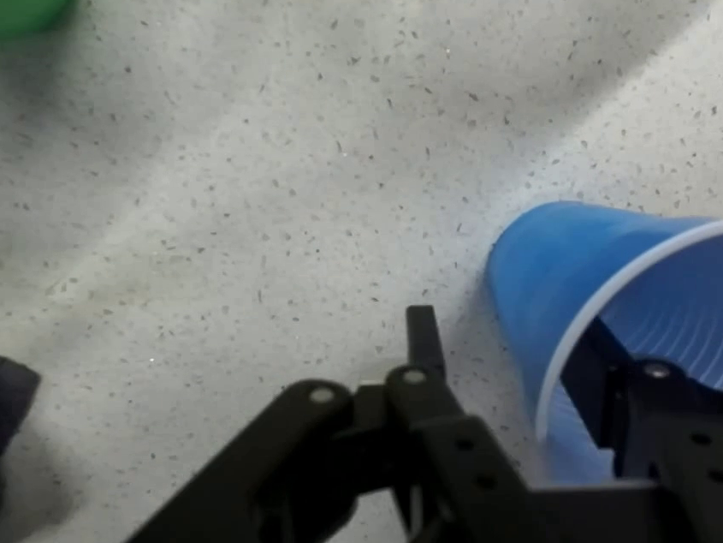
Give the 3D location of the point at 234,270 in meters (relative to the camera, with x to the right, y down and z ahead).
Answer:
(-0.048, 0.000, 0.242)

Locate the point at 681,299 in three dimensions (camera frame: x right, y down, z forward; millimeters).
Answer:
(115, 10, 221)

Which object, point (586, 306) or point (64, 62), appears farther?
point (64, 62)

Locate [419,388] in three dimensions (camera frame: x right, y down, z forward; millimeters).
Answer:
(11, 23, 121)

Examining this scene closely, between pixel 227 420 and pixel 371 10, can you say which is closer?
pixel 371 10

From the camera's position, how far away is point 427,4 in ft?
0.713

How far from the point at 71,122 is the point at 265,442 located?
165mm

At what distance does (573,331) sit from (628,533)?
0.053 m

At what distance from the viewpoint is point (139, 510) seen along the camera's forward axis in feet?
0.892

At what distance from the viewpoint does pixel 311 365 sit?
256 mm

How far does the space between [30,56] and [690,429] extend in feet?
0.731

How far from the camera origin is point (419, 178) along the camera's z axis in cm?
23.5

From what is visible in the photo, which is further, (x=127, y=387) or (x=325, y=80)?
(x=127, y=387)

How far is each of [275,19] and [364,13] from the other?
0.031 metres

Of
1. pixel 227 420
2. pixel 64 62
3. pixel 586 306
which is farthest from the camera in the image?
pixel 227 420

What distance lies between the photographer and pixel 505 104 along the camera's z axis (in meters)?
0.229

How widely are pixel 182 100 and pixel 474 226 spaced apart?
4.55 inches

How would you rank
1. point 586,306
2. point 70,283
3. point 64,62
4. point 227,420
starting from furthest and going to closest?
1. point 227,420
2. point 70,283
3. point 64,62
4. point 586,306

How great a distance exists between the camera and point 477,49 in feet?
0.731

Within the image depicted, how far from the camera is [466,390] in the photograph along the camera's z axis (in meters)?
0.264

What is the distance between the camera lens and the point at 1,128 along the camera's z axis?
0.222m

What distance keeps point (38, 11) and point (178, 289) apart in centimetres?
10.2

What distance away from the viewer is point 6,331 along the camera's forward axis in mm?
244
